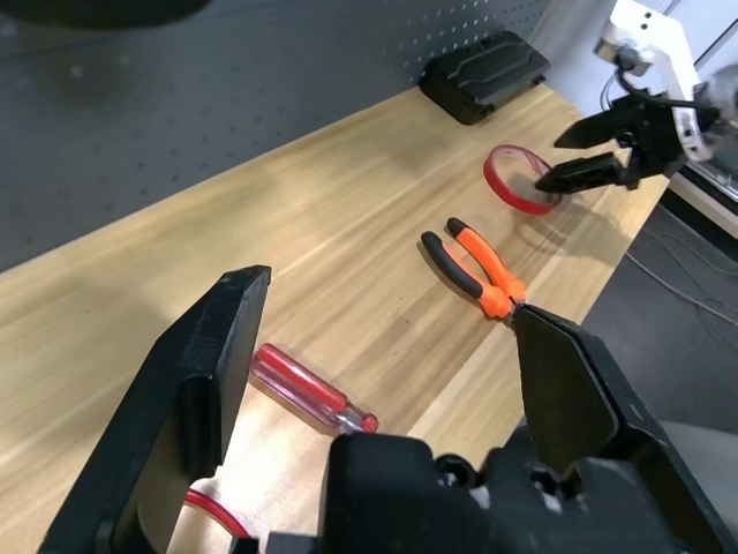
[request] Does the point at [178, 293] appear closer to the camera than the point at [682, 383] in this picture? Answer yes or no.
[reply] Yes.
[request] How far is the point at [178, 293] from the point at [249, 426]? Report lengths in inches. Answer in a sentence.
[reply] The distance separating the point at [178, 293] and the point at [249, 426] is roughly 4.1 inches.
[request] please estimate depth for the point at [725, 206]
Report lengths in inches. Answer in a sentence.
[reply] Relative to the camera, the point at [725, 206] sits at a depth of 64.3 inches.
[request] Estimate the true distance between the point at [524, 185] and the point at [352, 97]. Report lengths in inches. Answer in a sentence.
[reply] The point at [524, 185] and the point at [352, 97] are 7.7 inches apart.
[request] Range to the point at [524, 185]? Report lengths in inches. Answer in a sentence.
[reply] Relative to the camera, the point at [524, 185] sits at a depth of 18.4 inches.
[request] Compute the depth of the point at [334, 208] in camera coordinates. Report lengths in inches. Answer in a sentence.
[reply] The z-distance from the camera to the point at [334, 208] is 15.0 inches.
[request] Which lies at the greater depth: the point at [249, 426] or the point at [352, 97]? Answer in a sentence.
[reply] Of the point at [249, 426] and the point at [352, 97], the camera is farther from the point at [352, 97].
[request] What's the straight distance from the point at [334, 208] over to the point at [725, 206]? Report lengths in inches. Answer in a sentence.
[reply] The point at [334, 208] and the point at [725, 206] sit about 72.8 inches from each other.
